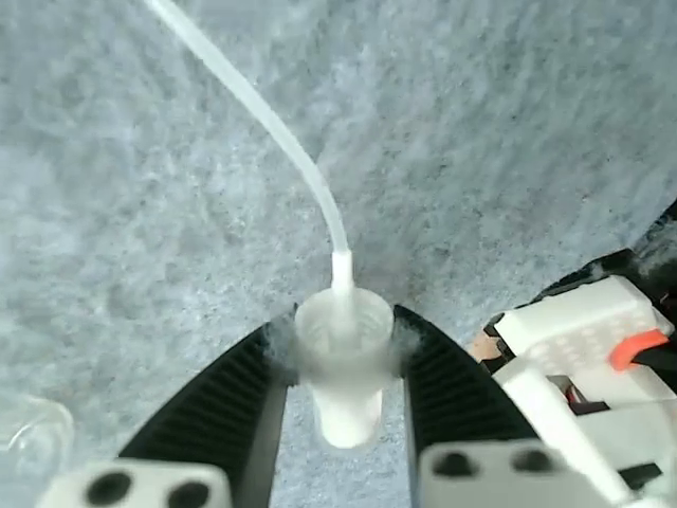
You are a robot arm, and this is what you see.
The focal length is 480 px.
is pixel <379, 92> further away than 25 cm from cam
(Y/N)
N

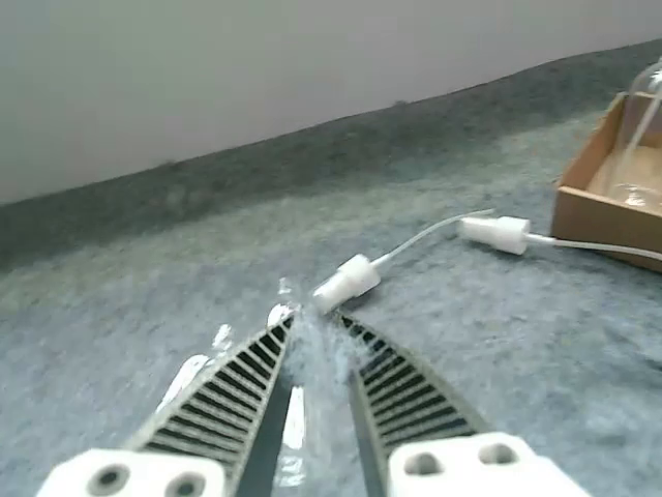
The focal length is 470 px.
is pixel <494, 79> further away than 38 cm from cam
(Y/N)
Y

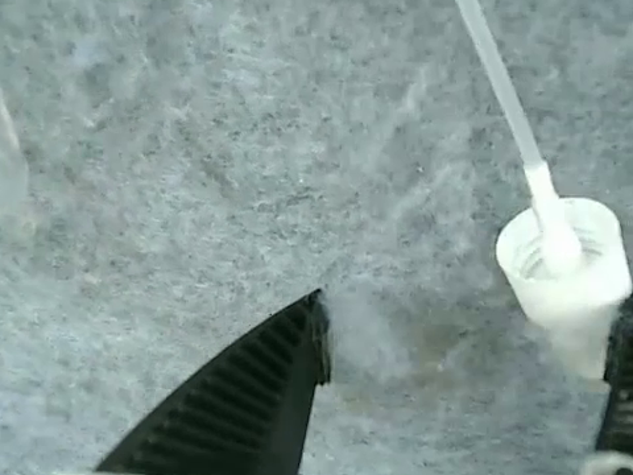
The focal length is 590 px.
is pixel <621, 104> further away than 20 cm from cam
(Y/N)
N

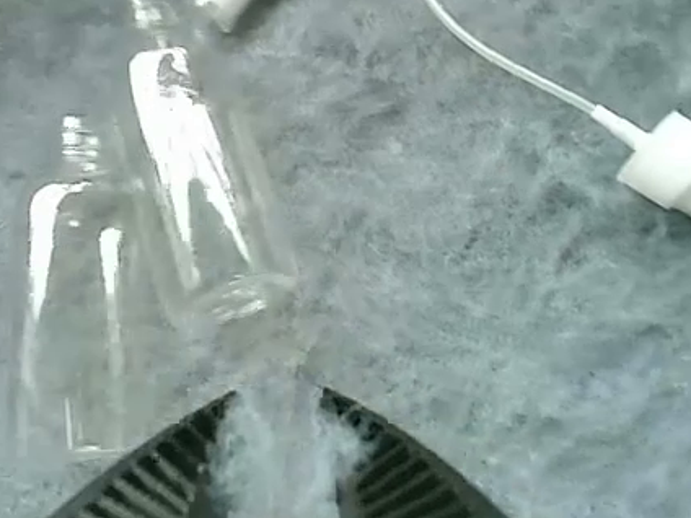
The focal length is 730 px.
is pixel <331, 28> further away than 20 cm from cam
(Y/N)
Y

